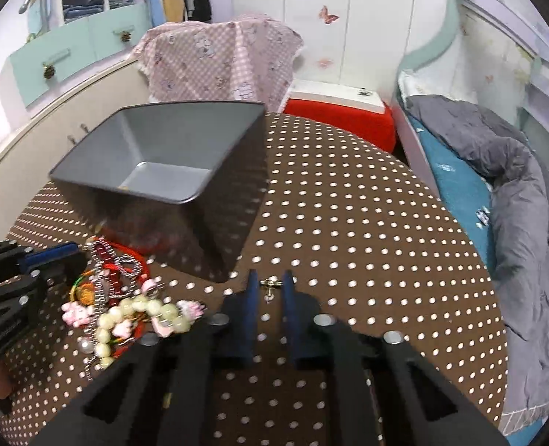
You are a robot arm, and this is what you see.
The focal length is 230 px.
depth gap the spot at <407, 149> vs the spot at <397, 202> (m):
0.794
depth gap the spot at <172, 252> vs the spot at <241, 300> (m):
0.021
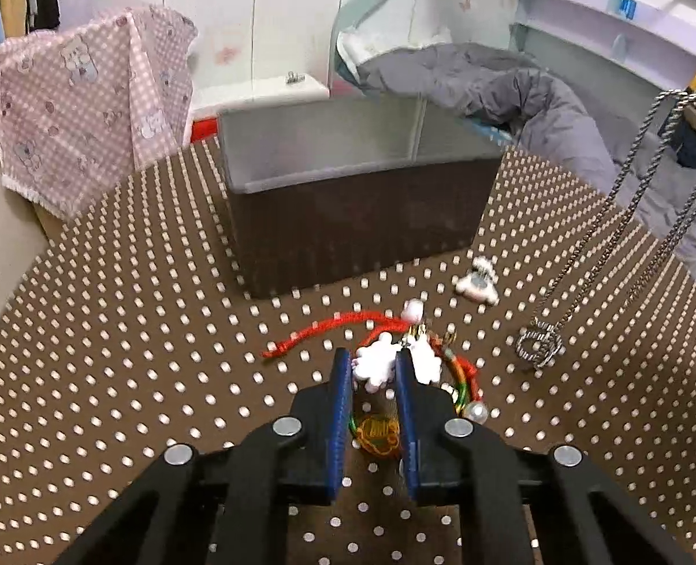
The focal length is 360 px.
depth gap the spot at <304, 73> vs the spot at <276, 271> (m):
1.282
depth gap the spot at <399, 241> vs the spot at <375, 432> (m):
0.057
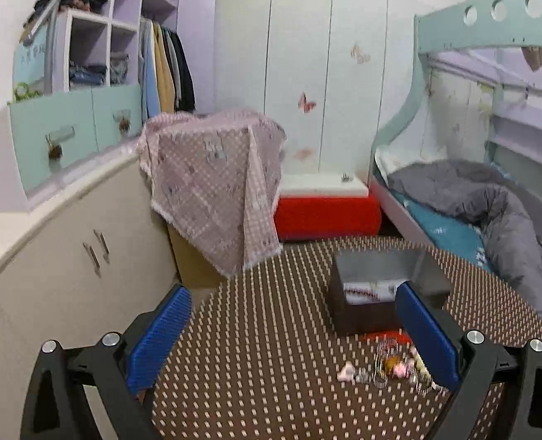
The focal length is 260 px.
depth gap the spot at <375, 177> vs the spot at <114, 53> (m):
0.883
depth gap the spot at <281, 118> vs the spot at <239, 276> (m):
1.205
